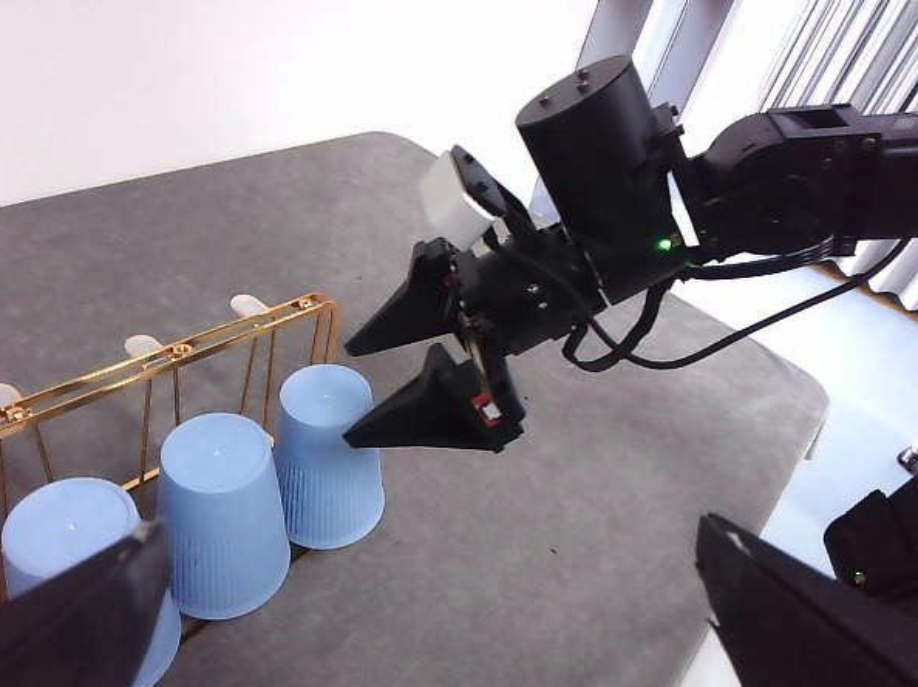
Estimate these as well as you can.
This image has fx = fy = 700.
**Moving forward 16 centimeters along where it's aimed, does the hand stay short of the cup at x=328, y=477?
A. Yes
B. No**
A. Yes

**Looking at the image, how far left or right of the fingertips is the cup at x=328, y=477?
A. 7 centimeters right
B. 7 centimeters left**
B. 7 centimeters left

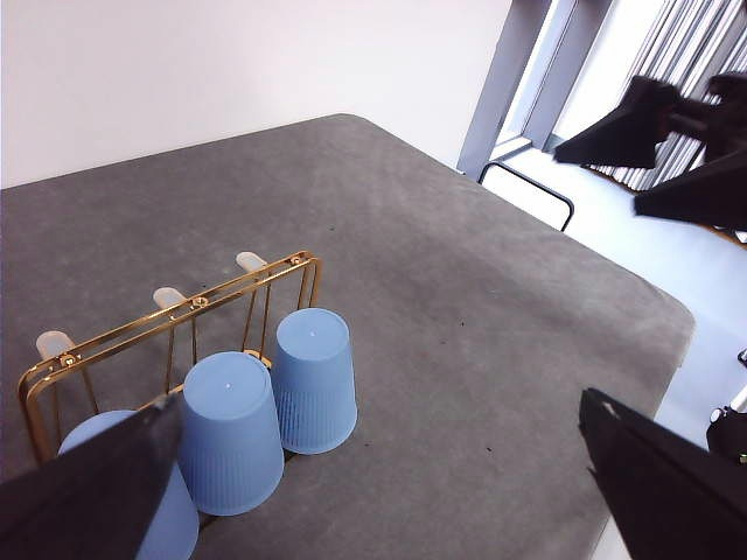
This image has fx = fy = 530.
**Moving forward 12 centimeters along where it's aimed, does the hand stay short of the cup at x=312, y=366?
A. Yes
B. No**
A. Yes

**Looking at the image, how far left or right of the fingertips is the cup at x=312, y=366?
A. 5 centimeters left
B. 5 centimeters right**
A. 5 centimeters left

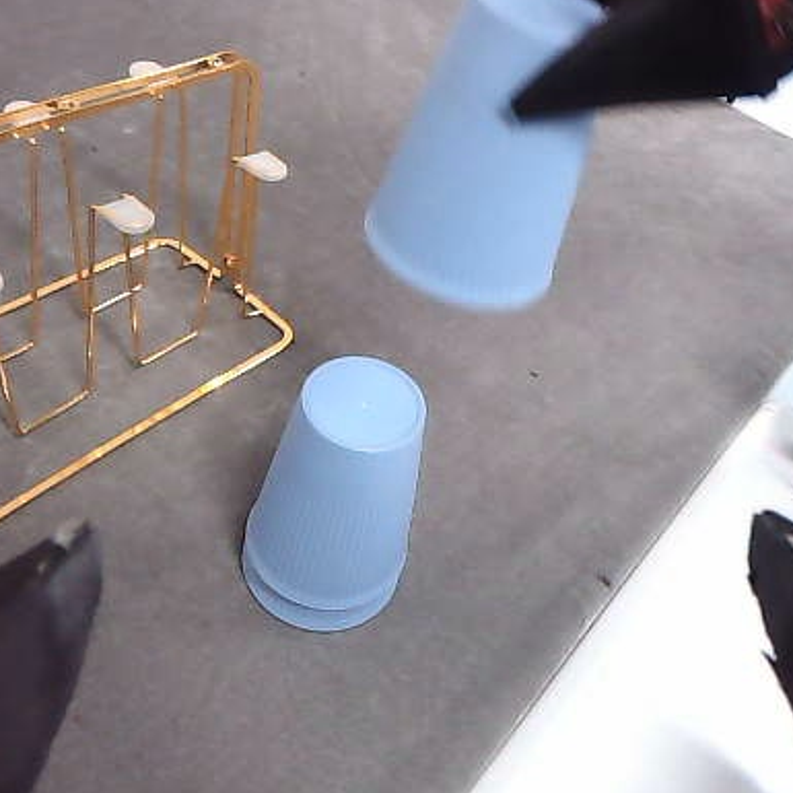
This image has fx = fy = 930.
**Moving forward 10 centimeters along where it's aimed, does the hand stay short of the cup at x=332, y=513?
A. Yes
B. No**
A. Yes

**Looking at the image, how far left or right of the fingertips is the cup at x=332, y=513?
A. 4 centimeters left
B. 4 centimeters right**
A. 4 centimeters left

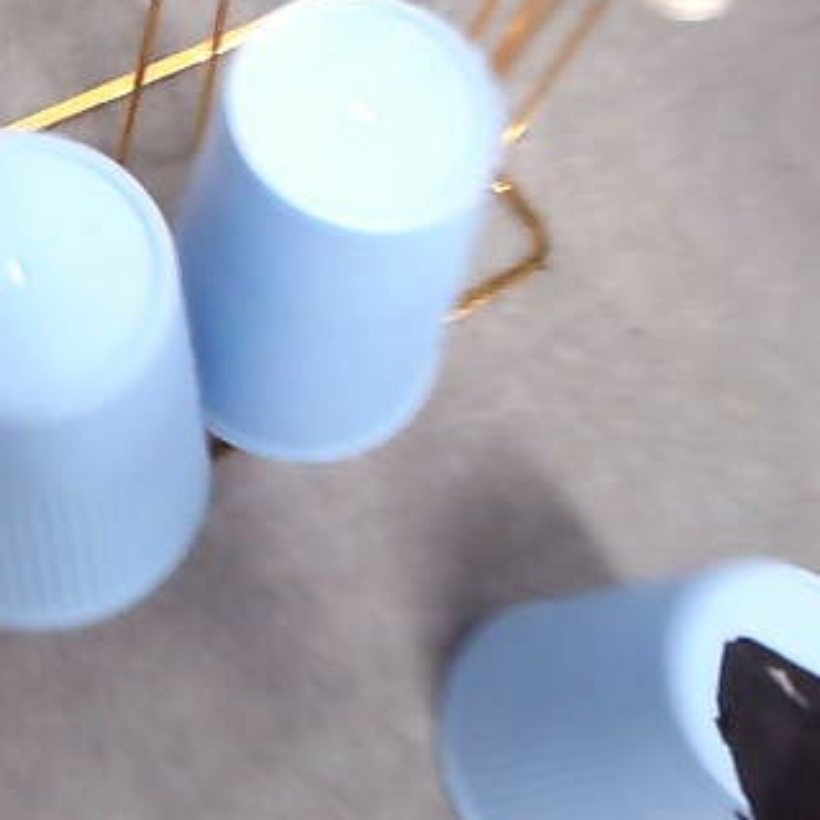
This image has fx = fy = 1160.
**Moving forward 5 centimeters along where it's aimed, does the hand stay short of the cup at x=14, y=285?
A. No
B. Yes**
B. Yes

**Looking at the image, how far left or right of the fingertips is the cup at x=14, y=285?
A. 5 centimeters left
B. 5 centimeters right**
A. 5 centimeters left

